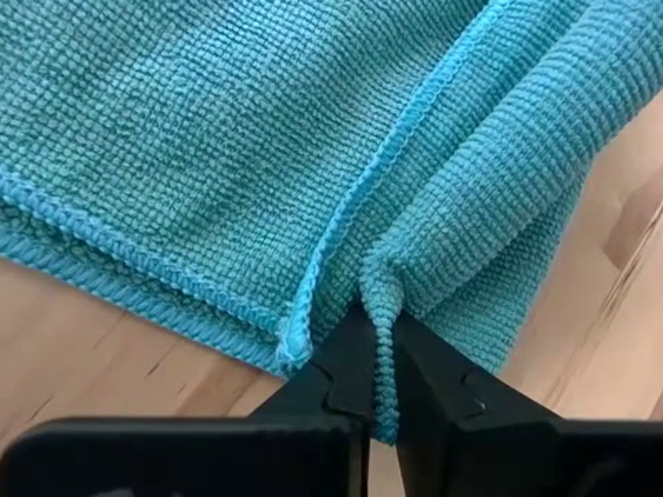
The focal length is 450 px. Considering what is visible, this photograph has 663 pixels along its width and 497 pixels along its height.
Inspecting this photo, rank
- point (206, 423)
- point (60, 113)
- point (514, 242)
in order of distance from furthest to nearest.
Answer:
point (514, 242) > point (60, 113) > point (206, 423)

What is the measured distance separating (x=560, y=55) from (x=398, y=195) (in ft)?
0.16

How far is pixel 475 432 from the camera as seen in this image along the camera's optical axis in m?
0.05

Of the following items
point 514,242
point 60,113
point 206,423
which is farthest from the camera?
point 514,242

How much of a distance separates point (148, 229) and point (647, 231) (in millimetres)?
150

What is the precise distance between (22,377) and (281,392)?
56 millimetres

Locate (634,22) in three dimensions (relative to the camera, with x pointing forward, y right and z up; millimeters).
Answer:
(95, 66, 49)

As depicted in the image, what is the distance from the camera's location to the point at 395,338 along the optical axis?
8.7 cm

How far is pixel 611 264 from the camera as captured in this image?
139mm

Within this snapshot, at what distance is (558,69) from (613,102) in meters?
0.01

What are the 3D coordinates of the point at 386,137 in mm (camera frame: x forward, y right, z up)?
(114, 14, 28)

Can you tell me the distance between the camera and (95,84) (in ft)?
0.30

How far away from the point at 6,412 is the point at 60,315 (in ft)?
0.06

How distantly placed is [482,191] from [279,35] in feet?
0.19

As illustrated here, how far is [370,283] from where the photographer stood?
10.4 centimetres

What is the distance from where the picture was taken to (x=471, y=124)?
0.12 metres

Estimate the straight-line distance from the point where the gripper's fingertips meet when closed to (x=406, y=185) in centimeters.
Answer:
3.7

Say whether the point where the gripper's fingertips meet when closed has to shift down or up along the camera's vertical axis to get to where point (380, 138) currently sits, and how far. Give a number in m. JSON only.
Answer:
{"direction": "up", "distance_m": 0.048}

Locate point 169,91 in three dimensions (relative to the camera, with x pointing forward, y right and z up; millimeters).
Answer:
(95, -34, 33)

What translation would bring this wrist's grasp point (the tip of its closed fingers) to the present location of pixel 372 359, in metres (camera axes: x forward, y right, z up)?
(-0.032, -0.006, 0.001)

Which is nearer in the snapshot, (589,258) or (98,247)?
(98,247)

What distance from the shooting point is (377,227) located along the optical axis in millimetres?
110

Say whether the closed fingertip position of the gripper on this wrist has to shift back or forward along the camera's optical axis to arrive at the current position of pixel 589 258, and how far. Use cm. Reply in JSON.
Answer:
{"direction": "forward", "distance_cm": 2.7}

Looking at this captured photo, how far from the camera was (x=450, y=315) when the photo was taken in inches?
4.61

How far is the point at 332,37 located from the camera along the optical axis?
0.345ft
